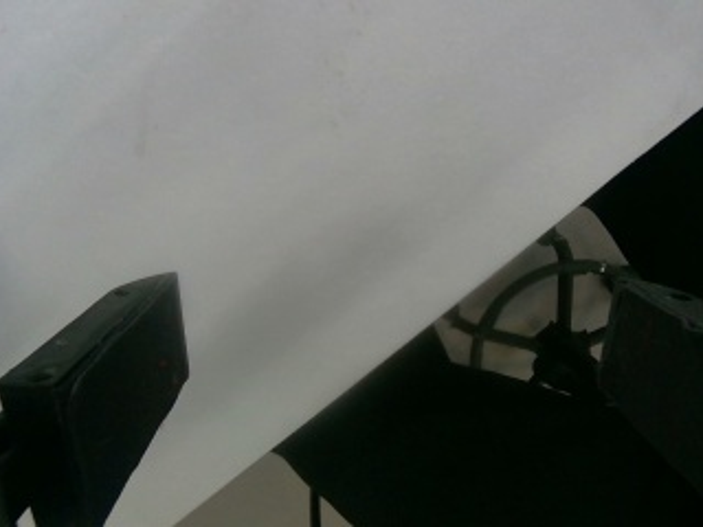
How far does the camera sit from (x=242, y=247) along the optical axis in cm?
15.8

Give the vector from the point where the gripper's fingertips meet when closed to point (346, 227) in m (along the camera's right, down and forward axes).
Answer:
(-0.009, -0.020, 0.046)

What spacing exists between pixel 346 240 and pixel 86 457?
11.0 centimetres

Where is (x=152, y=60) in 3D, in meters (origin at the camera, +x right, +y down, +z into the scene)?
(-0.059, -0.060, 0.140)

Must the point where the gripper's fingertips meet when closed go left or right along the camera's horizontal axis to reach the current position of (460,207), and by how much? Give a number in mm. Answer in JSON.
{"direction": "right", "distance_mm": 29}

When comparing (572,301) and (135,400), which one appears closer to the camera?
(135,400)

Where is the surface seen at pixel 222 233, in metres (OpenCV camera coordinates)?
(-0.042, -0.010, 0.156)

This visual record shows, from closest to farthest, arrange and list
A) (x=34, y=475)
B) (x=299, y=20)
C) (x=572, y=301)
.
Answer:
(x=34, y=475), (x=299, y=20), (x=572, y=301)

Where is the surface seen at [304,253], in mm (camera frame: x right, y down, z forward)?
(-16, -3, 161)

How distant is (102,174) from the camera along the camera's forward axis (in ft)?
0.482

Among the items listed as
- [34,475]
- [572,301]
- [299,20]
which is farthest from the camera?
[572,301]

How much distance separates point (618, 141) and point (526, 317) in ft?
2.156

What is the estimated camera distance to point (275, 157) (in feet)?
0.496

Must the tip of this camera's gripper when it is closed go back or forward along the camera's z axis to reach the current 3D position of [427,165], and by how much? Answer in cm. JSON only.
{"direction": "forward", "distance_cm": 4.4}

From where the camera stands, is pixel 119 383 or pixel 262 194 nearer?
pixel 119 383

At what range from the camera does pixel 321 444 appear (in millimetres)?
289

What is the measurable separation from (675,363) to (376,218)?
0.326ft

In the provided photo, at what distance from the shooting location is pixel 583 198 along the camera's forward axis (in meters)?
0.166

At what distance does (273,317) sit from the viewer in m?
0.166

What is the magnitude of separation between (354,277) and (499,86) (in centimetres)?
7.8

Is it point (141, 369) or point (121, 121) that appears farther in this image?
point (121, 121)

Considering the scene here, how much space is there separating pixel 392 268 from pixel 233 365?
66 millimetres

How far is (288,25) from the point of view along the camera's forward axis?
14.1 cm

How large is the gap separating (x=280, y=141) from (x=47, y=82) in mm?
70

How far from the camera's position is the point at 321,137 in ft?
0.496

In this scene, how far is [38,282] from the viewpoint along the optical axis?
0.503 ft

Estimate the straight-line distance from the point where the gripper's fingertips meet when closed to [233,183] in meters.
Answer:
0.068
